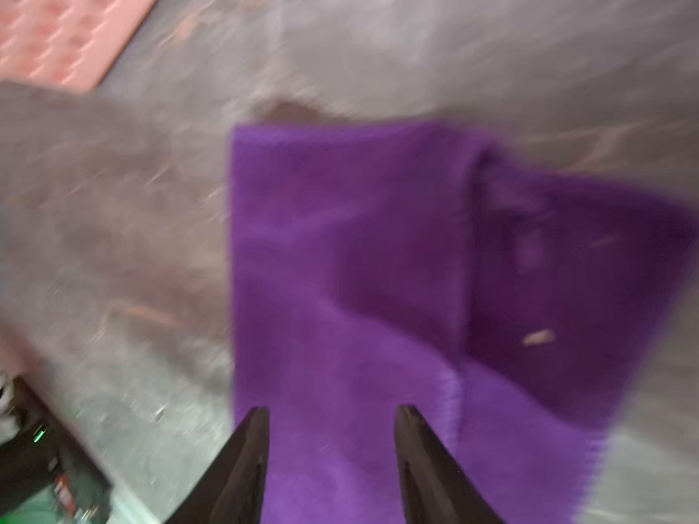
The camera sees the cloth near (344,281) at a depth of 13.9 cm.
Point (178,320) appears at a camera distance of 19.5 cm.
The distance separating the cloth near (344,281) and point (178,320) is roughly 13.2 cm.
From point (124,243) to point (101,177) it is 5.0 cm.
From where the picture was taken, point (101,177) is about 20.7 cm away.
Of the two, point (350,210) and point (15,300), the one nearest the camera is point (350,210).
